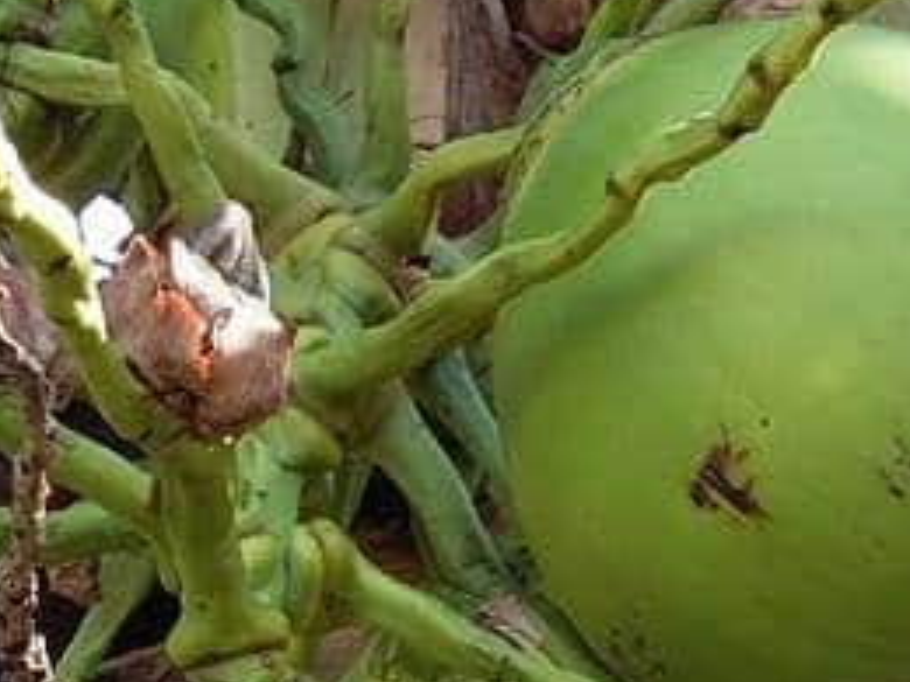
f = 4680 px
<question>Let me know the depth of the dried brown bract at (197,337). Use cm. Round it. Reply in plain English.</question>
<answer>From the lens, the dried brown bract at (197,337) is about 94 cm away.</answer>
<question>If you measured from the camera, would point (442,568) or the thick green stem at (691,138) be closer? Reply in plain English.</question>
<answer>Between point (442,568) and the thick green stem at (691,138), the lens is nearest to the thick green stem at (691,138).</answer>
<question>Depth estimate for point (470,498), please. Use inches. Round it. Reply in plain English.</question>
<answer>In this image, the depth of point (470,498) is roughly 49 in.</answer>
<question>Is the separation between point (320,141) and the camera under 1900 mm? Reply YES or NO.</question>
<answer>YES.</answer>
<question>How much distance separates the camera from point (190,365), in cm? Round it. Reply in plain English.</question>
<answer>From the lens, point (190,365) is about 95 cm away.</answer>
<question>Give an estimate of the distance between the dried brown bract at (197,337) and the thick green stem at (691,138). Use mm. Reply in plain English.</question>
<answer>Measured in 3D, the distance from the dried brown bract at (197,337) to the thick green stem at (691,138) is 149 mm.</answer>
